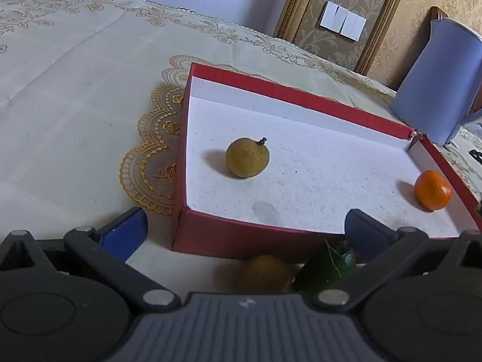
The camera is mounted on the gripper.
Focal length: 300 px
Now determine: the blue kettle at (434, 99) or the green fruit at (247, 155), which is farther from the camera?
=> The blue kettle
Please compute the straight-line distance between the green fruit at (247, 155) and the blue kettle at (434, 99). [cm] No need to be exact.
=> Approximately 44cm
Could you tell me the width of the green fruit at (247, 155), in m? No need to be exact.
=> Approximately 0.03m
